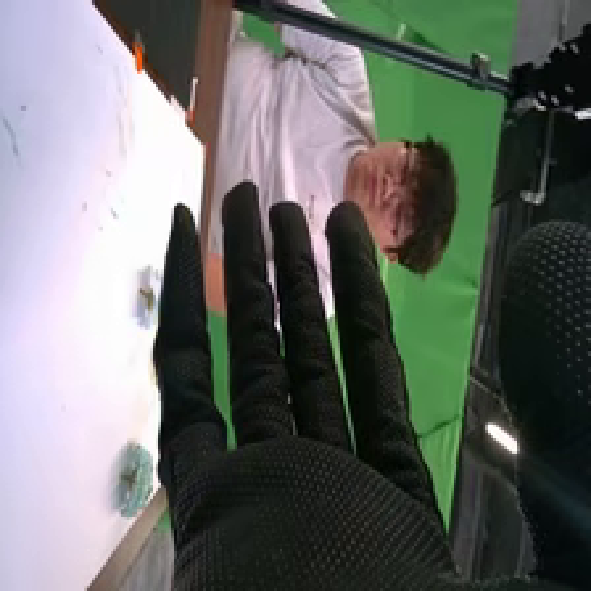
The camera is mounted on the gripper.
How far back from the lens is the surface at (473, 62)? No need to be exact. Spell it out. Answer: fifty-two centimetres
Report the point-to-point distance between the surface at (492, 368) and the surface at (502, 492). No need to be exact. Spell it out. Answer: sixty-five centimetres
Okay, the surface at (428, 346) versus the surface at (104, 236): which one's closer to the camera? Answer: the surface at (104, 236)
